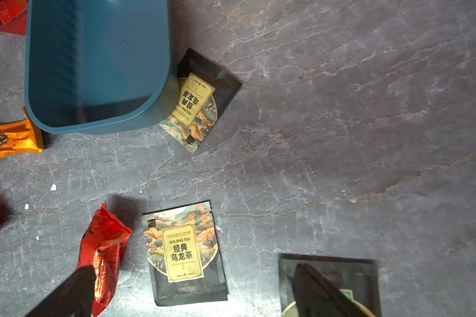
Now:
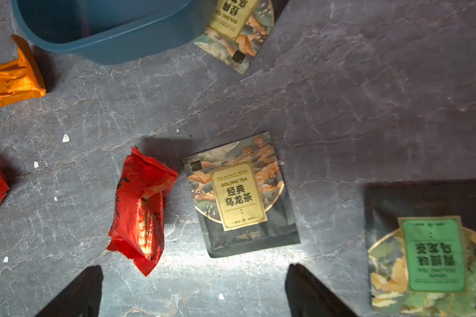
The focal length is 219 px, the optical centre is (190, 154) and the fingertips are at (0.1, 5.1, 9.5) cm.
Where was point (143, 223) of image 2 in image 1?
[97, 271]
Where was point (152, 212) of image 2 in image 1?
[107, 261]
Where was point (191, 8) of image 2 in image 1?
[155, 105]
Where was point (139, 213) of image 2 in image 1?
[95, 262]
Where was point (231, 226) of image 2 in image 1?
[174, 279]
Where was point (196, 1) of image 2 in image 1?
[159, 101]
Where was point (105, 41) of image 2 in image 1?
[90, 128]
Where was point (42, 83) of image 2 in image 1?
[41, 144]
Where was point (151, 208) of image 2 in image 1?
[106, 258]
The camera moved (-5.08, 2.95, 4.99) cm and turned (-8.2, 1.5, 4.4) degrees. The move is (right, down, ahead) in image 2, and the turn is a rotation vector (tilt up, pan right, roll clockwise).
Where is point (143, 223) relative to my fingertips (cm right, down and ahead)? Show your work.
Same point in image 1: (97, 271)
Lens distortion: small
Corrected for the turn = (97, 271) rotated by (8.2, -1.5, -4.4) degrees = (104, 241)
Disparity in x = 104 − 143 = -39 px
Pixels from centre = 104 − 190 = -86 px
Depth = (focal length × move right − pixels from centre × move ahead) / disparity = (219 × (-5.08) − (-86) × 4.99) / (-39) = (-1112.52 − (-429.14)) / (-39) = -683.38 / (-39) = 17.5 cm
Right of the camera ≈ -3.7 cm
Down from the camera ≈ 5.2 cm
From the fingertips = (right, down, depth) − fingertips = (-3.7, 5.2, 17.5) − (0.1, 5.1, 9.5) = (-3.8, 0.1, 8.0) cm
Between the fingers? no
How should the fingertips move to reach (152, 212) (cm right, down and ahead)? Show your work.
Same point in image 1: (107, 261)
Lens distortion: small
Corrected for the turn = (107, 261) rotated by (8.2, -1.5, -4.4) degrees = (112, 231)
Disparity in x = 112 − 152 = -40 px
Pixels from centre = 112 − 190 = -78 px
Depth = (focal length × move right − pixels from centre × move ahead) / disparity = (219 × (-5.08) − (-78) × 4.99) / (-40) = (-1112.52 − (-389.22)) / (-40) = -723.3 / (-40) = 18.1 cm
Right of the camera ≈ -3.1 cm
Down from the camera ≈ 4.4 cm
From the fingertips = (right, down, depth) − fingertips = (-3.1, 4.4, 18.1) − (0.1, 5.1, 9.5) = (-3.2, -0.7, 8.6) cm
Between the fingers? no
